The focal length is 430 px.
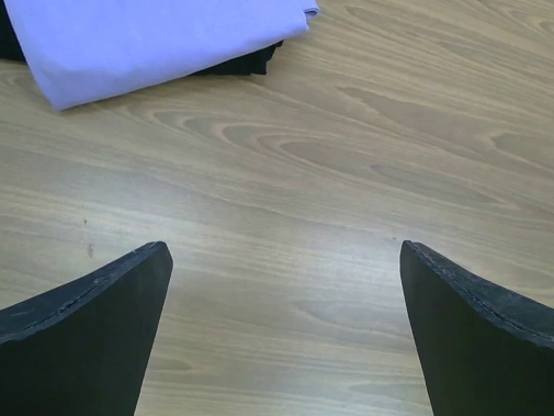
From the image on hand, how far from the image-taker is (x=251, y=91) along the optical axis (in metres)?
0.420

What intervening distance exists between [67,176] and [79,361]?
317 mm

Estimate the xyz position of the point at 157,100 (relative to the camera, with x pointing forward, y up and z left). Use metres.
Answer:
(0.400, 0.099, 0.110)

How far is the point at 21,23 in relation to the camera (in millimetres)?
331

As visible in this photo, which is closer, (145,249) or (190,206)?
(145,249)

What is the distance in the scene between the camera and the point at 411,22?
47.2 cm

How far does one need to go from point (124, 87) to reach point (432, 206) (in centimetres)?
31.8

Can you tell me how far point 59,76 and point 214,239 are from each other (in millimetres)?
181

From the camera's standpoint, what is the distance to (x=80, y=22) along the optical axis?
0.342 m

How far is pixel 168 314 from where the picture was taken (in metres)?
0.374

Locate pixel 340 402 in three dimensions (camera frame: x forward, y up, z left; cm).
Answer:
(39.4, -18.0, -5.9)

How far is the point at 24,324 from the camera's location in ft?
0.270

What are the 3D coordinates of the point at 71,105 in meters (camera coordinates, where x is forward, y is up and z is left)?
(0.368, 0.086, 0.172)

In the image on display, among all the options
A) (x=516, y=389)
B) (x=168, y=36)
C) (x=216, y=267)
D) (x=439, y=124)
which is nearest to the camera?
(x=516, y=389)

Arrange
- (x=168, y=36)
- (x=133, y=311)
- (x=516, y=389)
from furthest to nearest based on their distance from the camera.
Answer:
(x=168, y=36), (x=133, y=311), (x=516, y=389)

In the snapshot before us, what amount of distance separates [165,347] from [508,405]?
0.336 meters

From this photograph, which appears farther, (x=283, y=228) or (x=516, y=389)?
(x=283, y=228)

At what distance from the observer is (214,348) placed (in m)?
0.378

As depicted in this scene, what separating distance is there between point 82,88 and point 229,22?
0.131 m

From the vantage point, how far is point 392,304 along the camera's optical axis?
41.9 cm

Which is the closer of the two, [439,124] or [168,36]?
[168,36]

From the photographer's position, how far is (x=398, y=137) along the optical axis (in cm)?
44.8

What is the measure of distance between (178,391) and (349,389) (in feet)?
0.508
